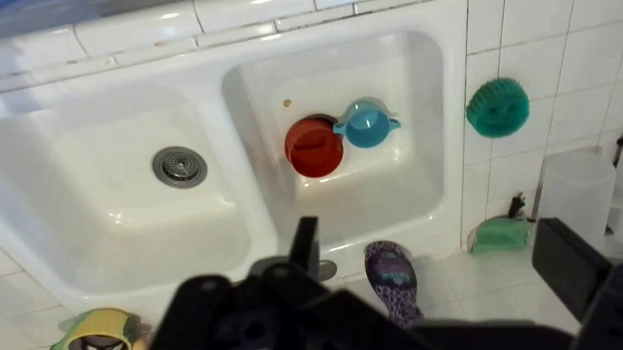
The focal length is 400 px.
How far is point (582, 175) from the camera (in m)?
0.769
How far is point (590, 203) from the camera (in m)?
0.776
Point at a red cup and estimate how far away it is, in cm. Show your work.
Position in the image: (314, 143)
Edge pixels: (304, 119), (322, 176)
Size in the image = sqrt((322 - 304)**2 + (176 - 119)**2) = 60 px
Physical size ~ 13.5 cm
Distance = focal length * physical size / size in the image = 400 * 13.5 / 60 = 90.0 cm
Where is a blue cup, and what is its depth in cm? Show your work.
Position in the image: (367, 126)
Edge pixels: (346, 112), (383, 140)
Size in the image = sqrt((383 - 346)**2 + (140 - 112)**2) = 46 px
Physical size ~ 10.1 cm
Distance = focal length * physical size / size in the image = 400 * 10.1 / 46 = 87.8 cm
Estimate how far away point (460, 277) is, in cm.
88.4
